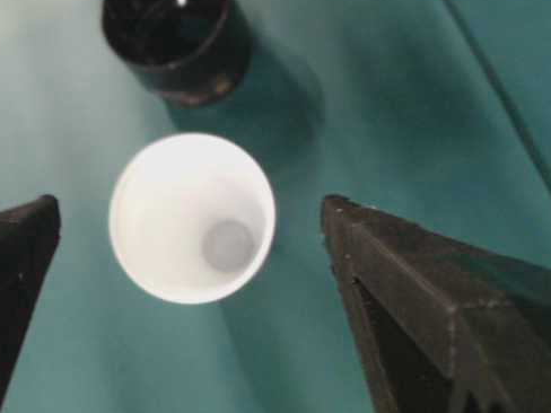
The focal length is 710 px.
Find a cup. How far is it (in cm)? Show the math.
Location: (172, 20)
Edge pixels: (117, 54), (235, 3)
Size in the image = √((235 - 117)² + (54 - 3)²) = 129 px
True size ≈ 6.9 cm
Depth = focal length · true size / size in the image = 710 · 6.9 / 129 = 38.0 cm
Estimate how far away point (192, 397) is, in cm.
37.4
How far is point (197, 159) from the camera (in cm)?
34.5
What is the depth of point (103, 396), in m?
0.39
